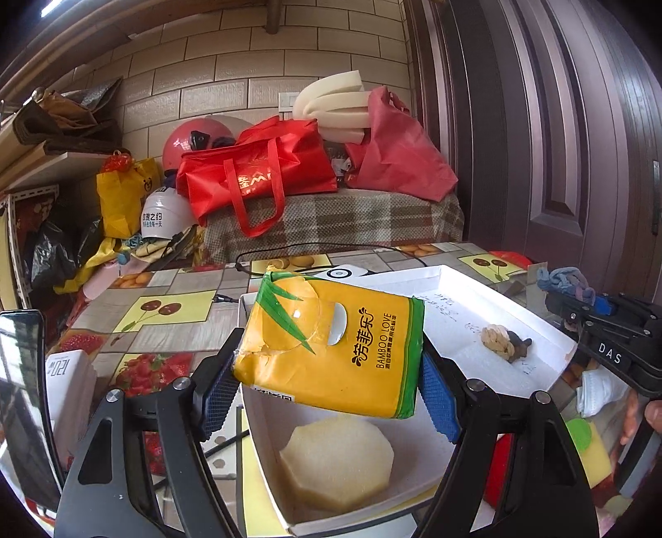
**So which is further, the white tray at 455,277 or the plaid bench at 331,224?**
the plaid bench

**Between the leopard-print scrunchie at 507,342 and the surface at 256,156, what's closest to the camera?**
the leopard-print scrunchie at 507,342

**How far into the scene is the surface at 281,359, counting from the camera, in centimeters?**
9.0 cm

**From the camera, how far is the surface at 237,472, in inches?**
4.9 in

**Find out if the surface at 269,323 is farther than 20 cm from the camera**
no

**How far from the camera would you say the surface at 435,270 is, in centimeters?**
36.1 cm

